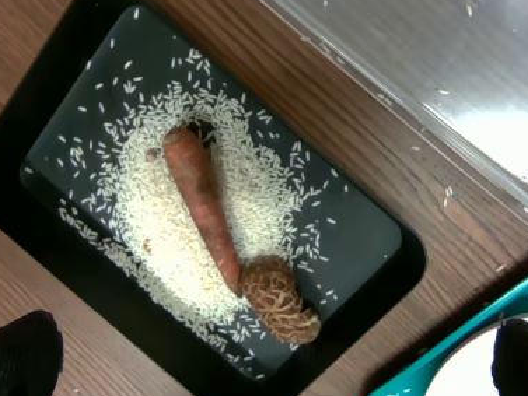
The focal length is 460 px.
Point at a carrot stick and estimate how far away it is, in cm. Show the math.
Location: (182, 146)
Edges: (176, 129), (238, 294)
Size in the image = sqrt((238 - 176)^2 + (294 - 129)^2) = 176 px
True size: about 12.3 cm
Distance = focal length * true size / size in the image = 460 * 12.3 / 176 = 32.1 cm
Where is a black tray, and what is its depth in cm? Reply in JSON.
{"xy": [20, 186], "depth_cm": 34.6}
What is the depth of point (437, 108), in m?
0.288
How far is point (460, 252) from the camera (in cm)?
30.8
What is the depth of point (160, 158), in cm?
32.1
